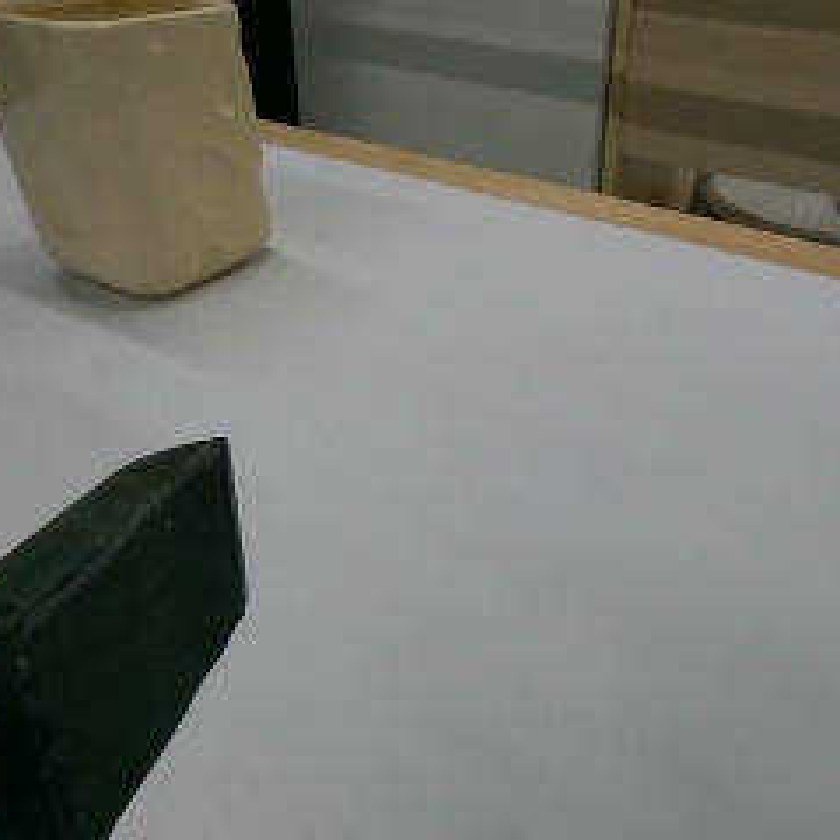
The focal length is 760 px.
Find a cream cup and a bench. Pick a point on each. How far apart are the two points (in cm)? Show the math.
Cream cup: at (124, 141), depth ≈ 28.4 cm
Bench: at (572, 488), depth ≈ 24.2 cm
Difference across the image ≈ 20.9 cm
Depth difference = 28.4 − 24.2 = 4.2 cm
Distance = √(difference across the image² + depth difference²) = √(20.9² + 4.2²) = 21.3 cm
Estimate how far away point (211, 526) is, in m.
0.085
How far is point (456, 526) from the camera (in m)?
0.225
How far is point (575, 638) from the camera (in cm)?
19.4
